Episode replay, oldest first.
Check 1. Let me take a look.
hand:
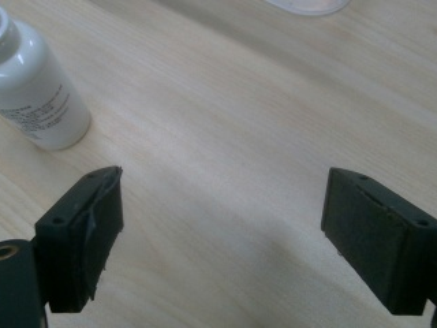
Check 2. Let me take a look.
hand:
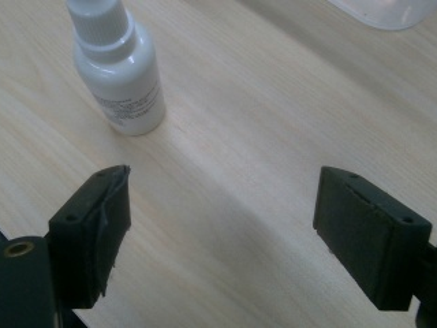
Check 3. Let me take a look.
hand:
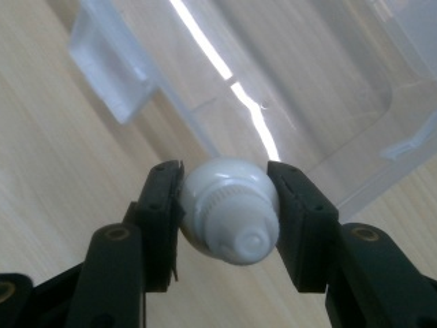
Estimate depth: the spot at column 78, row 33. 7.5 inches
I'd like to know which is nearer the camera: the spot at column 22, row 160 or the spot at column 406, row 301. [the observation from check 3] The spot at column 406, row 301
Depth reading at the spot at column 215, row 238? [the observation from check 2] 5.5 inches
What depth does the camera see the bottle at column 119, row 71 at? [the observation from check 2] 4.0 inches
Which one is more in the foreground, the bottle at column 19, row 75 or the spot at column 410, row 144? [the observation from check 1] The bottle at column 19, row 75
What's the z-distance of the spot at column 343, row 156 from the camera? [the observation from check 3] 11.0 inches
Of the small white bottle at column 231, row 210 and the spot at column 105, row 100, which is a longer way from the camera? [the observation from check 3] The spot at column 105, row 100
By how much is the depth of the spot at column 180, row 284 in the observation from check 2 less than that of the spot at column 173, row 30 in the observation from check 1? 1.3 inches
